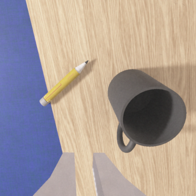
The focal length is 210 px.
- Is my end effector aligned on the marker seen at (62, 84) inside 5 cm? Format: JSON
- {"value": true}
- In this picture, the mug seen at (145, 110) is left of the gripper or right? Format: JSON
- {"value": "right"}
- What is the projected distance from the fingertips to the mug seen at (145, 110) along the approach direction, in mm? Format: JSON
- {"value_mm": 224}
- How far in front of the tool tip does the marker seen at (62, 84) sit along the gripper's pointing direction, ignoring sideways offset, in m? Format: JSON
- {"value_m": 0.227}
